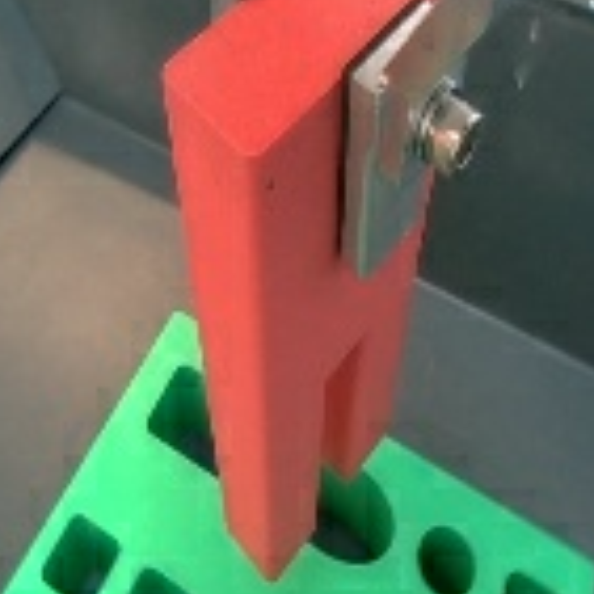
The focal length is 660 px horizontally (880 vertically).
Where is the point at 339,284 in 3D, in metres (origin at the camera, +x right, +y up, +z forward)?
(0.010, 0.002, 0.150)

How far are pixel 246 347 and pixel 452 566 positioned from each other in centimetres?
21.8

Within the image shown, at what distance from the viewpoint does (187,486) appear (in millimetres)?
307

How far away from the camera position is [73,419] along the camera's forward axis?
377 millimetres

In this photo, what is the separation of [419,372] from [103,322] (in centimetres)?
19.9

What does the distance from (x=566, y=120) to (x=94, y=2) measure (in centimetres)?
31.8

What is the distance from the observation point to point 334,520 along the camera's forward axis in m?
0.354

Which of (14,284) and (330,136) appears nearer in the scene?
(330,136)

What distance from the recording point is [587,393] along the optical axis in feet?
1.331

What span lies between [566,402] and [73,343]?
304 mm

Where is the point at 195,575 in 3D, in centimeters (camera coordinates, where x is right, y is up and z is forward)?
(-4.5, -9.2, 28.8)

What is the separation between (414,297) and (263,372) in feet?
0.998

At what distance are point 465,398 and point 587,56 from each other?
158mm

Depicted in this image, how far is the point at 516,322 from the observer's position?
0.425 metres

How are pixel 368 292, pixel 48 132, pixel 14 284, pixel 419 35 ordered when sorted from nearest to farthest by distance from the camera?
pixel 419 35
pixel 368 292
pixel 14 284
pixel 48 132

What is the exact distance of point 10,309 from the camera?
16.20 inches

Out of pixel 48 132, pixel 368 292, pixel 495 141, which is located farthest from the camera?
pixel 48 132

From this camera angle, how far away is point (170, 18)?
441 mm

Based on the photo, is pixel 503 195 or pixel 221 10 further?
pixel 503 195

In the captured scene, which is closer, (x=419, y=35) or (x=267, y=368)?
(x=419, y=35)

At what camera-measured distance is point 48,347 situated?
0.400 metres

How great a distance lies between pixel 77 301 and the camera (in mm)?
419

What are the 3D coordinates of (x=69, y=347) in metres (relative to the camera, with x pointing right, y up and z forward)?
(-0.140, -0.023, 0.401)
